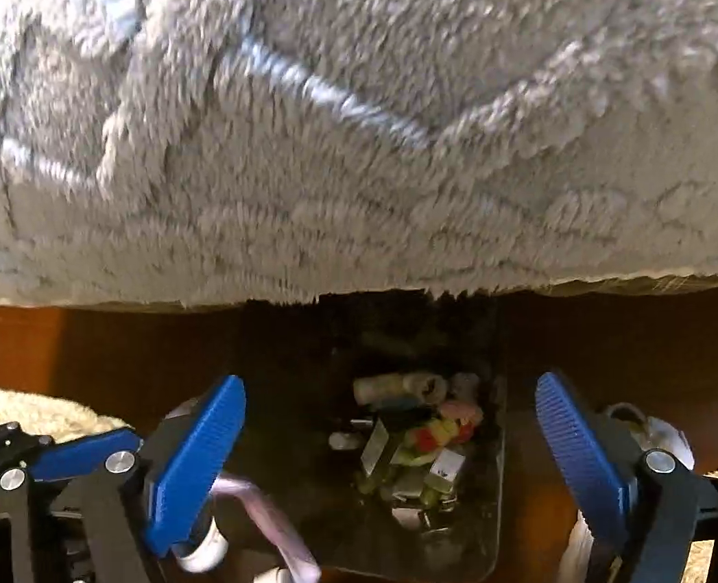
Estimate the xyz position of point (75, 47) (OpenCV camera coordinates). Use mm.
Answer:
(-65, -52, 67)

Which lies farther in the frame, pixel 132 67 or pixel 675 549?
pixel 132 67

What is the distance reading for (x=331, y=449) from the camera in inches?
16.79

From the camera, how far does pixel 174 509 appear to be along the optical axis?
7.6cm

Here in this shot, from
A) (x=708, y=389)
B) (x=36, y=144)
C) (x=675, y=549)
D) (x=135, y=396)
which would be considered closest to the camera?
(x=675, y=549)

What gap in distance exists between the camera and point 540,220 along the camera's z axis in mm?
97

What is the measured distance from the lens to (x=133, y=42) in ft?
0.212

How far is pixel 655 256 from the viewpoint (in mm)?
109

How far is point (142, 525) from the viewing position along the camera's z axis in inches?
2.61

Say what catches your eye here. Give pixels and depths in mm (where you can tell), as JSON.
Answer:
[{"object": "trash", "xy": [422, 447], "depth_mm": 397}, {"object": "bin", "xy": [491, 536]}, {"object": "wrapper", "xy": [278, 529]}, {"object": "floor", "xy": [662, 351], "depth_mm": 350}]

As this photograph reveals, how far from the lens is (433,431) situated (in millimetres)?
397

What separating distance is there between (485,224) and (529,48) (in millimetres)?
50

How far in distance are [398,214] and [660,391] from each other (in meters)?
0.399

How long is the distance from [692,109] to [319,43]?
0.072 metres

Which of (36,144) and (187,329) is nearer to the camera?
(36,144)

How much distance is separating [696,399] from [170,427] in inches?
18.10

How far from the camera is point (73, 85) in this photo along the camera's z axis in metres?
0.075

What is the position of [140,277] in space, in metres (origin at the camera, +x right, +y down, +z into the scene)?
(-0.091, -0.005, 0.159)
